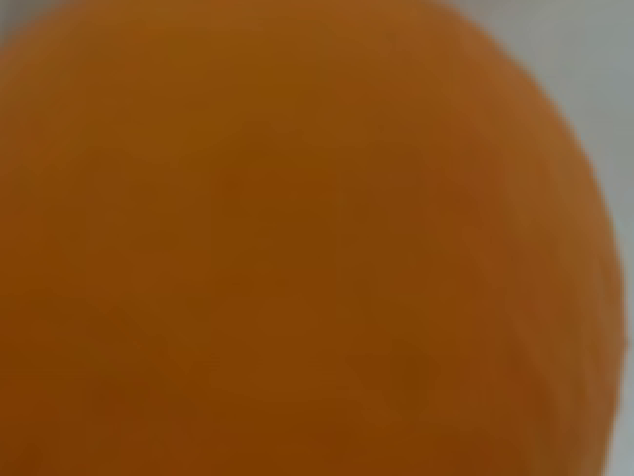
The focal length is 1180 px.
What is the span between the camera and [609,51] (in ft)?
0.46

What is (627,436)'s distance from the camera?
15.7 centimetres

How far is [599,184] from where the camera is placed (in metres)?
0.14

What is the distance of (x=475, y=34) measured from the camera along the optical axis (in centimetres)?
13.7

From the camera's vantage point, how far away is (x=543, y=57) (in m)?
0.14

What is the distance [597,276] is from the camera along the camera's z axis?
147 millimetres
